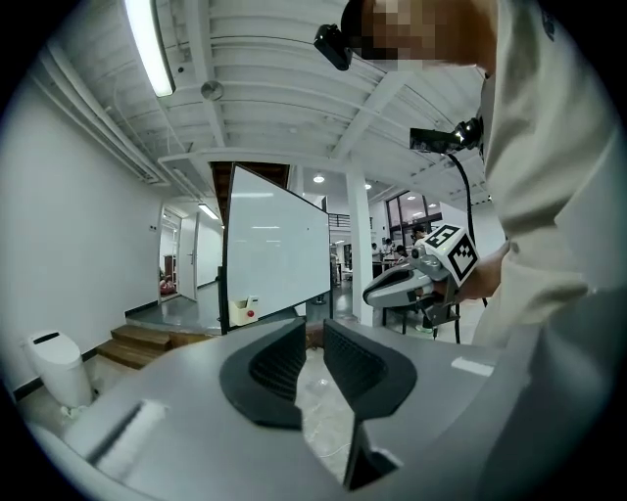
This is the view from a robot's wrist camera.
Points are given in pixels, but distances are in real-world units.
Measured point to point, the spot at (271, 246) and the spot at (225, 181) are 2.23 m apart.
In the comparison between the spot at (225, 181) and the spot at (358, 128), the closer to the camera is the spot at (358, 128).
Straight-line distance, the spot at (358, 128) to the spot at (309, 250): 1.61 m.
